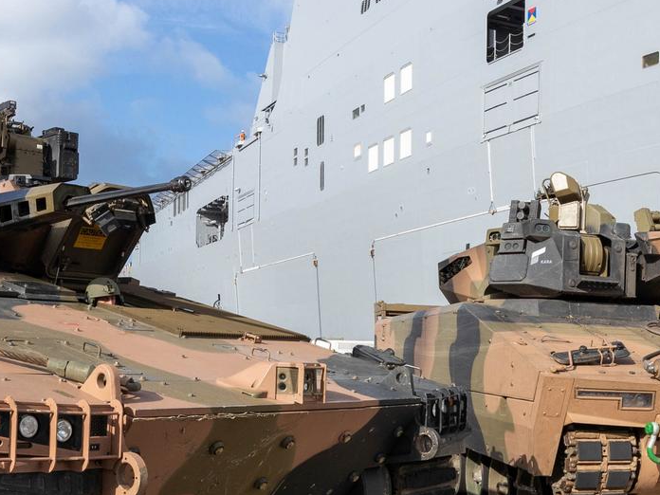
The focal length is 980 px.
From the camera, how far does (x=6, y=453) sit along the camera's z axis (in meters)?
3.70

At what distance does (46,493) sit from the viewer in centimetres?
384

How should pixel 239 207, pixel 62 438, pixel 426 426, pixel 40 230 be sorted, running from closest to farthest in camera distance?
pixel 62 438, pixel 426 426, pixel 40 230, pixel 239 207

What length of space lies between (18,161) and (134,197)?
5.99 feet

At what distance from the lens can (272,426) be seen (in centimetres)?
467

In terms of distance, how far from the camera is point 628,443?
7227 millimetres

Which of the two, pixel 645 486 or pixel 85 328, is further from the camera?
pixel 645 486

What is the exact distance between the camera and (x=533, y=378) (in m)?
7.25

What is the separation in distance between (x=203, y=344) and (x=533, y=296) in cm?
447

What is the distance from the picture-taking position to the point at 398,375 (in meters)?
5.76

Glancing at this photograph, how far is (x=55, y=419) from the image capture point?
149 inches

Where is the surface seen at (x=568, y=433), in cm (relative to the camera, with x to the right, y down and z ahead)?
(177, 138, 727)

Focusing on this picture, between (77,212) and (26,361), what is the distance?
2281 millimetres

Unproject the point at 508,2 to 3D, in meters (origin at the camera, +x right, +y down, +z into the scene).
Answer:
(3.54, -4.86, 19.70)

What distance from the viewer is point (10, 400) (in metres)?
3.72

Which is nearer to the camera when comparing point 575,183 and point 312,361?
point 312,361

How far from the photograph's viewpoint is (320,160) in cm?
2778

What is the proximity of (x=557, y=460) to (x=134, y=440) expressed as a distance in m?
4.25

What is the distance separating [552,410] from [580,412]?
22 cm

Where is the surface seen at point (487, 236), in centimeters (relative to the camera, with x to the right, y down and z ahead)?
(162, -11, 1013)

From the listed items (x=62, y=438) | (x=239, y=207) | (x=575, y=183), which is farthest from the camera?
(x=239, y=207)

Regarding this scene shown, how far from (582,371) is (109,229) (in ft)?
11.8

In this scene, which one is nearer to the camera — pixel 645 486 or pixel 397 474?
pixel 397 474
